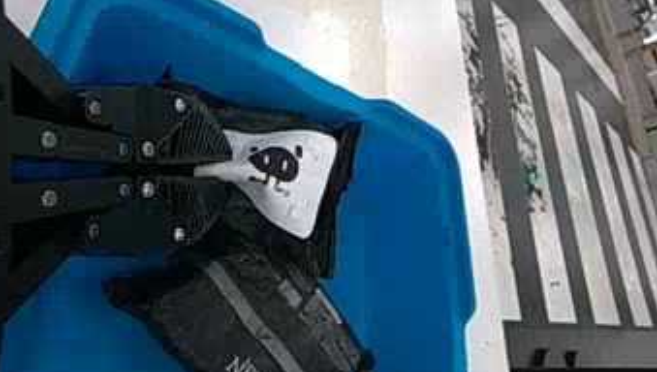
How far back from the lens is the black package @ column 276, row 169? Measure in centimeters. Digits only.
19.0
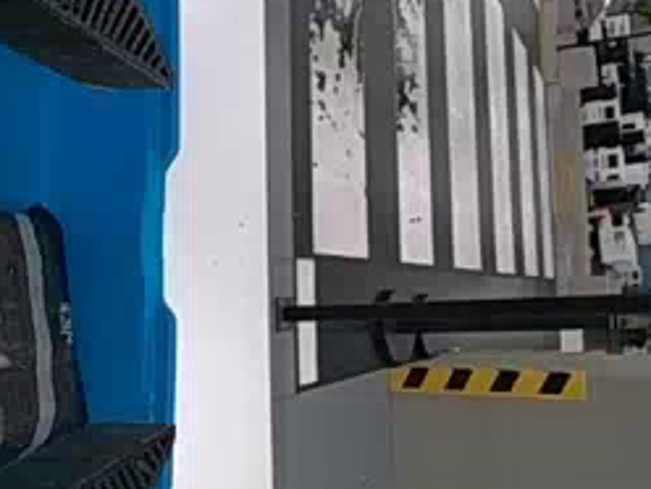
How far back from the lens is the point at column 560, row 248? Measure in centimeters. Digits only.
630.4
